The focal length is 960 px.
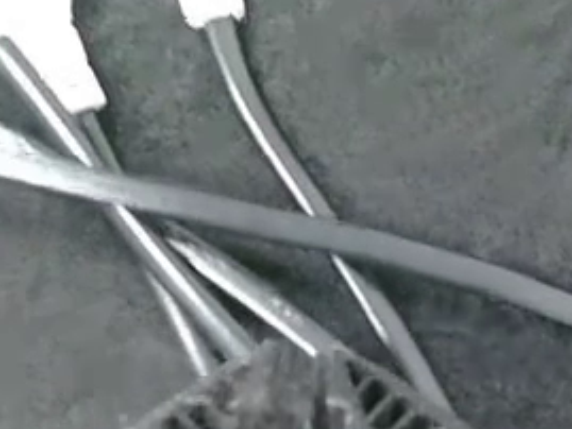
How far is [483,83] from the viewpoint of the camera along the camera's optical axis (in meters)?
0.15

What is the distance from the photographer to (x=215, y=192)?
0.15 meters

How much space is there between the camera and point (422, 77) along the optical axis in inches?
5.86

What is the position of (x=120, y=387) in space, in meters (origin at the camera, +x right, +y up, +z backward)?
(-0.025, -0.026, -0.148)

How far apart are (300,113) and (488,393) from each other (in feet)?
0.17

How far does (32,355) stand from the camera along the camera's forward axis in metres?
0.15

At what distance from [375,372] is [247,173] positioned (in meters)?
0.04

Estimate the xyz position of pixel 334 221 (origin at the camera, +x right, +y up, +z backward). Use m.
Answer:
(0.007, -0.001, -0.143)

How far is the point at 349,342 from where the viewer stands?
0.469 feet

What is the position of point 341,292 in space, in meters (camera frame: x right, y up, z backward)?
(0.008, -0.012, -0.145)

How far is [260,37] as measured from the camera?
0.507ft

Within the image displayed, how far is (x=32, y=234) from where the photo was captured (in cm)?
15.5

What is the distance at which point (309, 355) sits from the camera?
0.14m

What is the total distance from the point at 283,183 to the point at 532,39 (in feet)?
0.14

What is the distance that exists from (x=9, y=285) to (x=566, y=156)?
8.8cm

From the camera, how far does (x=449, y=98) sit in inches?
5.81

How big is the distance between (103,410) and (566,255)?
0.07 m
